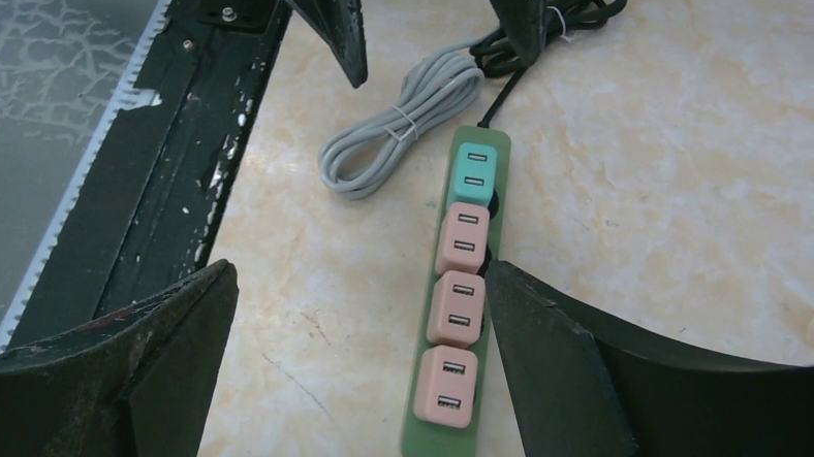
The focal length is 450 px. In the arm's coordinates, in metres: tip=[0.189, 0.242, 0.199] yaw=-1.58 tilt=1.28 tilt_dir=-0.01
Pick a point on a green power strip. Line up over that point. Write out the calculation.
Green power strip: pixel (426, 433)
Spot straight below the gripper: (364, 345)
Gap right in the image ≈ 0.040 m
Gap up in the image ≈ -0.057 m
Image right, in the arm's axes = (cos(yaw), sin(yaw)) = (cos(-1.58), sin(-1.58)) = (-0.009, -1.000)
Image up, in the arm's axes = (-sin(yaw), cos(yaw)) = (1.000, -0.009)
Move = gap right · image right + gap up · image up = 0.040 · (-0.009, -1.000) + (-0.057) · (1.000, -0.009) = (-0.057, -0.039) m
Goal = tip + move = (0.189, 0.242) + (-0.057, -0.039) = (0.132, 0.203) m
Distance to move = √((-0.057)² + (-0.039)²) = 0.069 m
Already lined up (within 0.02 m)? 0.069 ≥ 0.02, so no
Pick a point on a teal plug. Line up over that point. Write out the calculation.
Teal plug: pixel (471, 183)
Spot straight below the gripper: (364, 345)
Gap right in the image ≈ 0.067 m
Gap up in the image ≈ 0.092 m
Image right, in the arm's axes = (cos(yaw), sin(yaw)) = (cos(-1.58), sin(-1.58)) = (-0.009, -1.000)
Image up, in the arm's axes = (-sin(yaw), cos(yaw)) = (1.000, -0.009)
Move = gap right · image right + gap up · image up = 0.067 · (-0.009, -1.000) + 0.092 · (1.000, -0.009) = (0.091, -0.068) m
Goal = tip + move = (0.189, 0.242) + (0.091, -0.068) = (0.280, 0.174) m
Distance to move = √(0.091² + (-0.068)²) = 0.114 m
Already lined up (within 0.02 m)? 0.114 ≥ 0.02, so no
